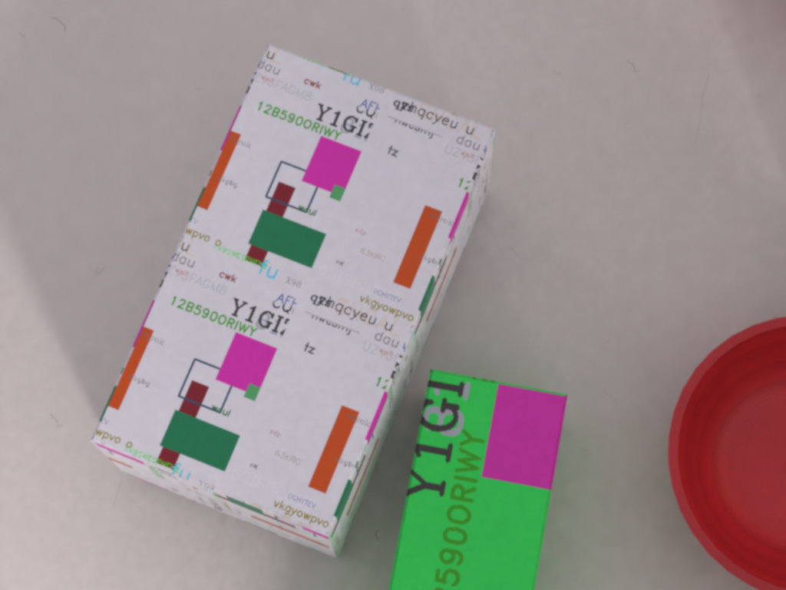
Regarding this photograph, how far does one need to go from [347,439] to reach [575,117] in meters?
0.151

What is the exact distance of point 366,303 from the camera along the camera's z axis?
0.534 metres

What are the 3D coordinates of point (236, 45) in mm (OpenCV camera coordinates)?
(-52, -83, 619)

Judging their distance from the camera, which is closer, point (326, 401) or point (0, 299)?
point (326, 401)

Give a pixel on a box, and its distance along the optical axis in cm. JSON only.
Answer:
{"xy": [298, 300], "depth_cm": 53.4}

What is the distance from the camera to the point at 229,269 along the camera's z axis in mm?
537

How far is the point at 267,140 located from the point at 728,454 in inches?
6.85

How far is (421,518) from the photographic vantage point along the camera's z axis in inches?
21.36

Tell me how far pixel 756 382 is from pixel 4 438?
238 mm

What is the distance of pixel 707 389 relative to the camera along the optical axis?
0.569 meters

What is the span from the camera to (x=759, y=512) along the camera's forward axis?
0.575 meters

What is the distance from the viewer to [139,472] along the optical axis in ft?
1.840

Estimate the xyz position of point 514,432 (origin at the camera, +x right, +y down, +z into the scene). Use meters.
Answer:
(0.036, 0.041, 0.548)

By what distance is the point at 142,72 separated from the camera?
61.7 cm

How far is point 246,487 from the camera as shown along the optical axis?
0.521m

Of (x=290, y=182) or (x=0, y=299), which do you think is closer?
(x=290, y=182)

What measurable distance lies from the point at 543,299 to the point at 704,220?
59mm

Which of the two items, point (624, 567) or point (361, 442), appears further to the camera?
point (624, 567)
